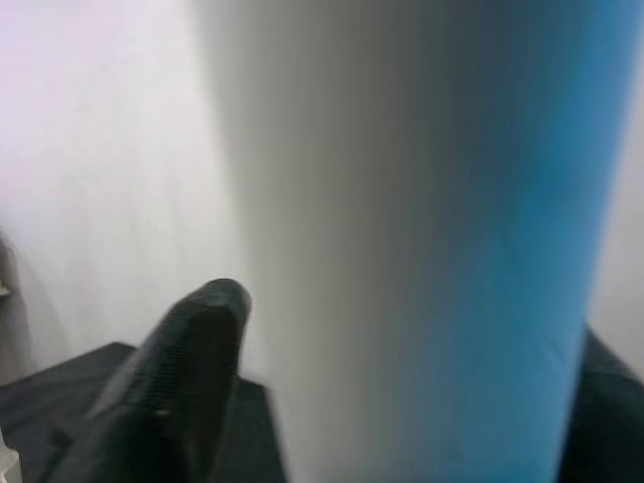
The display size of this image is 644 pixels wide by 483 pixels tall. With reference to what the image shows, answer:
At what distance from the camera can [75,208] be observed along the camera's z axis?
800mm

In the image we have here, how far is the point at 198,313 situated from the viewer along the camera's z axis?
0.253 feet

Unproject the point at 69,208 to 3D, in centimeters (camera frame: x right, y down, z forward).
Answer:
(-50.4, -6.3, 80.5)

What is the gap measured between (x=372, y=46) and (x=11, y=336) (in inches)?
46.23

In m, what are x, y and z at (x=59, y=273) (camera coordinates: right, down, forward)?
(-0.547, 0.067, 0.840)

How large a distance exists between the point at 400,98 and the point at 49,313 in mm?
1023

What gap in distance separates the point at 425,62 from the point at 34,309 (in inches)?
42.06

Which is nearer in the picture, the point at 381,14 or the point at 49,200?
the point at 381,14

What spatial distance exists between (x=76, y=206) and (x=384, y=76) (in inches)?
34.46

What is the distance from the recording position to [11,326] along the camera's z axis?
944 mm

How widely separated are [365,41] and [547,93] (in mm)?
40

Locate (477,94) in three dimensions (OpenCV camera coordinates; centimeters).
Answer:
(2.7, -2.6, 7.2)

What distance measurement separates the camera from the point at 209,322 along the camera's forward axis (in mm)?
76

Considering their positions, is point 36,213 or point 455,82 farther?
point 36,213

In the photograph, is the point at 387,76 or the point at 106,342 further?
the point at 106,342

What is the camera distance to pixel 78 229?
805mm

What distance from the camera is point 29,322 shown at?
0.912 metres

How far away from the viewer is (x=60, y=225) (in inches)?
32.19

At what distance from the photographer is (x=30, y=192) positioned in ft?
2.729

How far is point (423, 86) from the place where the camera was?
7.4 centimetres
